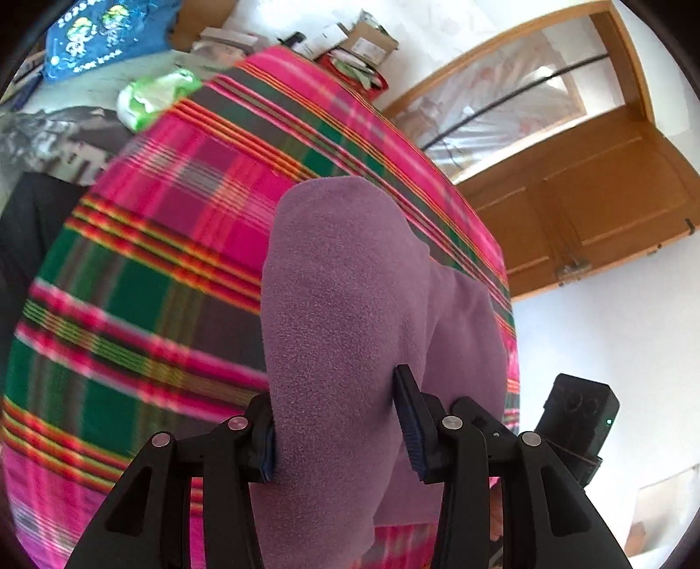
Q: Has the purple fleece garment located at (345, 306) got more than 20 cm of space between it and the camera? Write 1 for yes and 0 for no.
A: 0
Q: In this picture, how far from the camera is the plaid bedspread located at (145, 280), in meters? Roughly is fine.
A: Estimated at 0.13 m.
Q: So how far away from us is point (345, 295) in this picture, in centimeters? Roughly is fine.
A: It's roughly 11 cm from the lens.
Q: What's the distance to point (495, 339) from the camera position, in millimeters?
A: 210 mm, roughly.
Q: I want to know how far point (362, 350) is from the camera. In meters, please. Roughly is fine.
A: It's about 0.10 m away.
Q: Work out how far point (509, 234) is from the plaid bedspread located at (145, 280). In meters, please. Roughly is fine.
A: About 1.54 m, straight-line.
